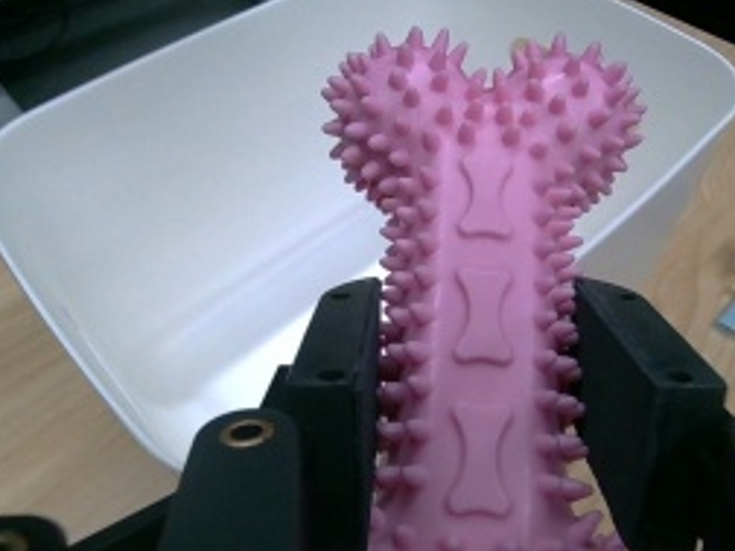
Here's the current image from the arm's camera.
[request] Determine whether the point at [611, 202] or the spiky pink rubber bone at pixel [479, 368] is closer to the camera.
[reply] It looks like the spiky pink rubber bone at pixel [479, 368] is nearer.
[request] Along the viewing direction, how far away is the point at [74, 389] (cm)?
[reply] Approximately 33.7cm.
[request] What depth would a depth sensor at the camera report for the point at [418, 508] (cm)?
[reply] 7.5cm.
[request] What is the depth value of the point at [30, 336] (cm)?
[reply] Roughly 36.0cm from the viewpoint.
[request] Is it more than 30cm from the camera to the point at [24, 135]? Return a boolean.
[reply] false
